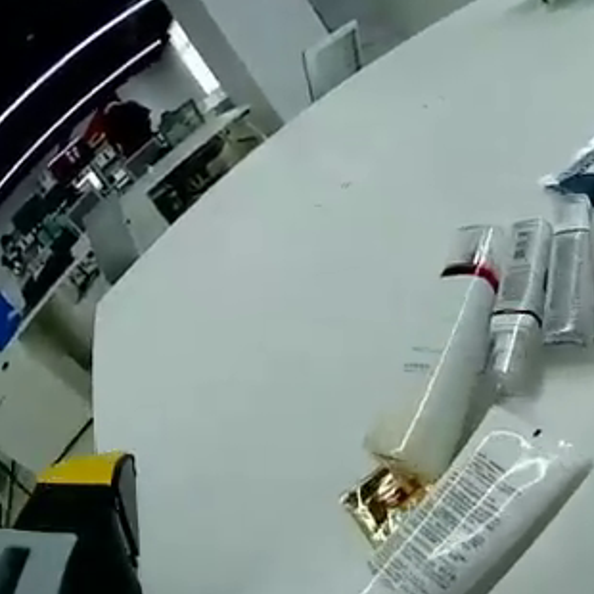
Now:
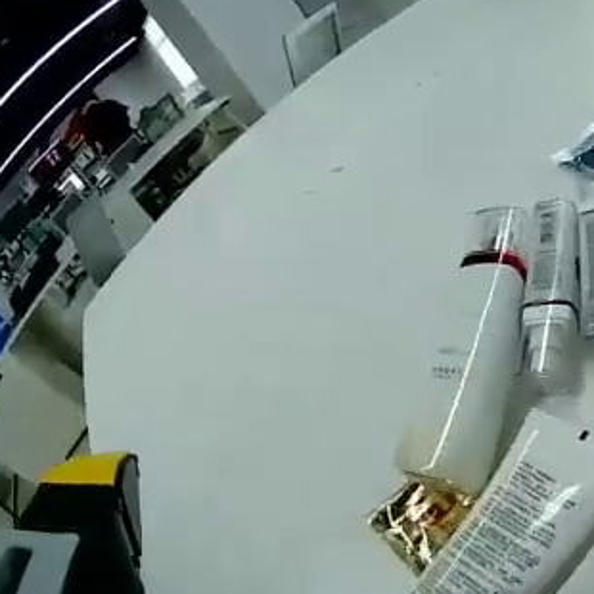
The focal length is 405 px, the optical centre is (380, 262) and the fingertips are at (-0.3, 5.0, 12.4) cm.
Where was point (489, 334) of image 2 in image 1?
[460, 337]
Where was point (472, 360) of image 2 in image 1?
[443, 360]
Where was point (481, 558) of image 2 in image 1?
[433, 536]
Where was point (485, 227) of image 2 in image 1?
[468, 242]
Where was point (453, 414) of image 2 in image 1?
[422, 407]
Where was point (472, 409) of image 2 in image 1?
[439, 403]
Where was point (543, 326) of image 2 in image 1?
[509, 333]
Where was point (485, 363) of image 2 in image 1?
[454, 362]
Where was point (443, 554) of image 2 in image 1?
[399, 530]
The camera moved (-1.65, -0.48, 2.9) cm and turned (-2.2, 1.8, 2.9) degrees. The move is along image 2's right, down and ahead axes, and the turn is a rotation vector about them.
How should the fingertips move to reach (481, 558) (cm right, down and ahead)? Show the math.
Match in image 1: (433, 536)
Lens distortion: too large to triangulate
Depth ≈ 13.2 cm
Right of the camera ≈ 4.2 cm
Down from the camera ≈ 12.4 cm
From the fingertips = (right, down, depth) - fingertips = (4.2, 12.4, 13.2) - (-0.3, 5.0, 12.4) = (4.5, 7.4, 0.8) cm
If I closed now, would that point be between the fingertips? no
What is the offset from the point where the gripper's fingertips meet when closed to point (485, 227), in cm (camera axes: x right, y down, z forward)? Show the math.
Match in image 1: (468, 242)
Lens distortion: too large to triangulate
Depth ≈ 24.5 cm
Right of the camera ≈ 6.5 cm
Down from the camera ≈ -2.2 cm
From the fingertips = (right, down, depth) - fingertips = (6.5, -2.2, 24.5) - (-0.3, 5.0, 12.4) = (6.8, -7.2, 12.1) cm
If I closed now, would that point be between the fingertips? no
